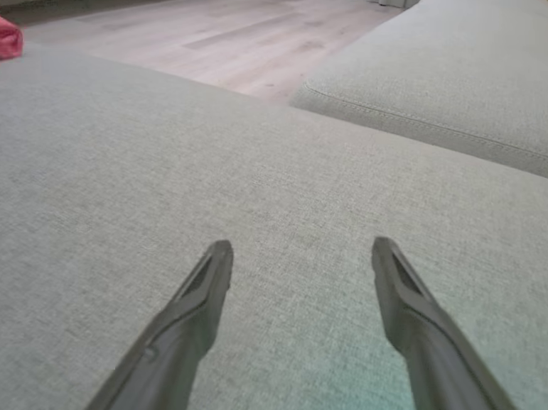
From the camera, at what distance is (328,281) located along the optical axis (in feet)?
0.502

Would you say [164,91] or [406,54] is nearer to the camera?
[164,91]

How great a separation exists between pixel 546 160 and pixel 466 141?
90 mm

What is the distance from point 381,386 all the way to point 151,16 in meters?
2.466

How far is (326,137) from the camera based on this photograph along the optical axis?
0.279 metres

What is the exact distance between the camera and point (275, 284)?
0.494 feet

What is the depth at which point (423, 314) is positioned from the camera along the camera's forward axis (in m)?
0.073

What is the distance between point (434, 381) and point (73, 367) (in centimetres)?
11.9

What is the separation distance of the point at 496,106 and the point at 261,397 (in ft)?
1.517

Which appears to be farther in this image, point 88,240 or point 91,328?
point 88,240

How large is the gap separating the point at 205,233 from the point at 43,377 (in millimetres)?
83

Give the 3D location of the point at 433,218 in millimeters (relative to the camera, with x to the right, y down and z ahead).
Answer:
(91, 7, 194)

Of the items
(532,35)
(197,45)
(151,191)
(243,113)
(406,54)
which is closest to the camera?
(151,191)

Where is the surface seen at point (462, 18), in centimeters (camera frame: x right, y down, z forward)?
(44.5, -44.2, 81.1)

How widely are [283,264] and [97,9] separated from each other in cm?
260.6

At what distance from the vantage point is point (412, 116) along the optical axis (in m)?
0.435

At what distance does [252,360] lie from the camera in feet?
0.407

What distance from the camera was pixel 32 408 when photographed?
0.367ft

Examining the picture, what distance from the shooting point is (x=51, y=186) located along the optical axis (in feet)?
0.651

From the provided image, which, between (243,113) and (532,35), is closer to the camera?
(243,113)

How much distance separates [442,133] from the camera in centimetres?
42.0

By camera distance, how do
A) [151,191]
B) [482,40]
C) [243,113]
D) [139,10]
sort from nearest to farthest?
1. [151,191]
2. [243,113]
3. [482,40]
4. [139,10]

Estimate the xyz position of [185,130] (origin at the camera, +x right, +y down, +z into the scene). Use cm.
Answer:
(-6.3, -5.3, 26.1)
